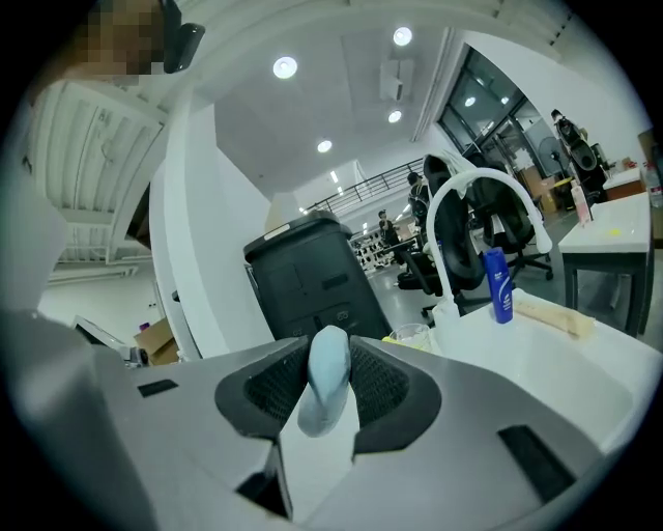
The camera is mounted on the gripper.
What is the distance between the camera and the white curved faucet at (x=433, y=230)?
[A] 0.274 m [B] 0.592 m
A
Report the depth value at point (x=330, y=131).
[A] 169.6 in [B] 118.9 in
A
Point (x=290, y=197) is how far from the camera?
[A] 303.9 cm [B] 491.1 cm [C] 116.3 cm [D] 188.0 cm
D
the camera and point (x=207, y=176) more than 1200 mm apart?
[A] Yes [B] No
B
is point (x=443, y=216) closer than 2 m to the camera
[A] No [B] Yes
B
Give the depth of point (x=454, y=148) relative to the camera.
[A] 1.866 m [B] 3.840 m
B
